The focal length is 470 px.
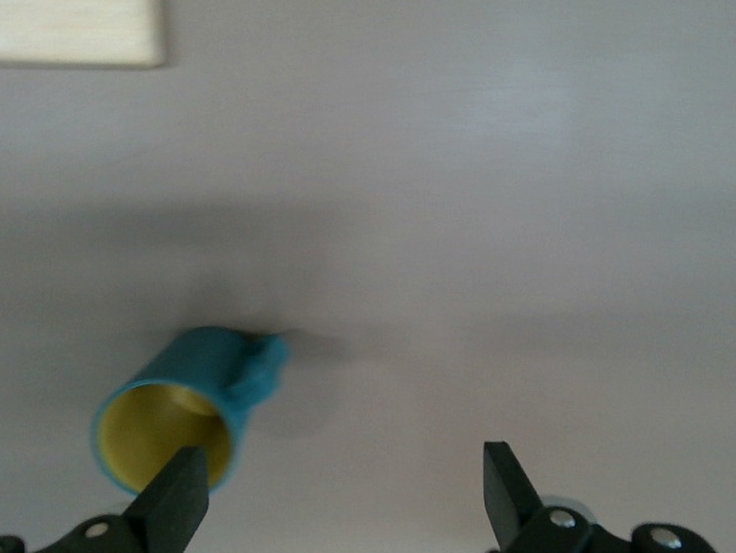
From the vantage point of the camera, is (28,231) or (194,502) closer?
(194,502)

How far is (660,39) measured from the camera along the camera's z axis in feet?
0.993

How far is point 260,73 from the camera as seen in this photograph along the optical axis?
0.303 m

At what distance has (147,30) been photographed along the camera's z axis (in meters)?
0.279

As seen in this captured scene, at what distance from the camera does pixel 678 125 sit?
31.6 centimetres

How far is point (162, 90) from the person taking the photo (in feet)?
0.999

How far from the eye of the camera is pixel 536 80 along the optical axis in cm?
30.8

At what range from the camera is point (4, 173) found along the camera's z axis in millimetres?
315

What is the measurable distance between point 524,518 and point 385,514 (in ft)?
1.030

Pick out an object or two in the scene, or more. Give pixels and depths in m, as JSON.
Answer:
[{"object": "cup", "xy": [181, 411], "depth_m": 0.328}]

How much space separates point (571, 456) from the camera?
380mm

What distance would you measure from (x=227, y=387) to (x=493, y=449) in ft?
0.592

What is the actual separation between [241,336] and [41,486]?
0.209 metres

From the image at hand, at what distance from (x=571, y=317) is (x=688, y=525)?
0.231m

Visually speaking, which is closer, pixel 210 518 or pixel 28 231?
pixel 28 231

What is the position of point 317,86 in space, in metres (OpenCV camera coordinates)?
(-0.033, -0.123, 0.306)

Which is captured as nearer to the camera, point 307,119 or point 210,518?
point 307,119

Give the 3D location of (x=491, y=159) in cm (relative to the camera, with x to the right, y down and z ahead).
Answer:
(8.4, -8.0, 32.0)
